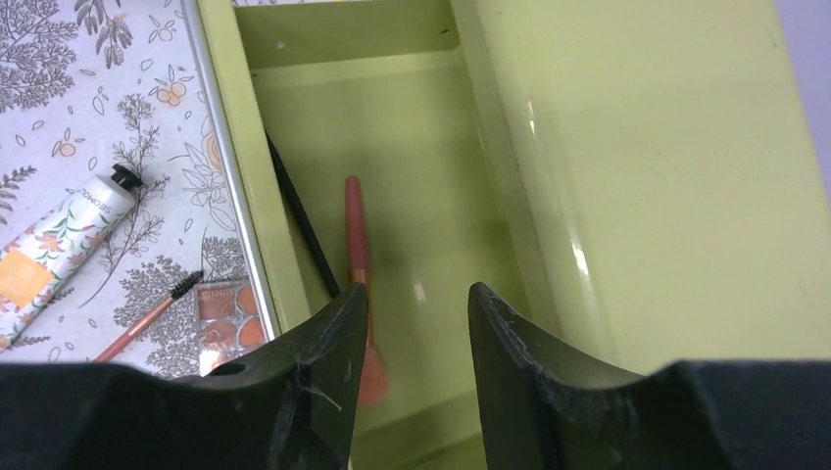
is the drawer near x=569, y=137 left of the jaws
Options: Yes | No
No
Tell me how far the end effector's fingertips are from the brown palette near x=229, y=325.
Options: 4.0 inches | 6.6 inches
6.6 inches
Estimate depth: the drawer near x=569, y=137.
Options: 3.8 inches | 6.3 inches
6.3 inches
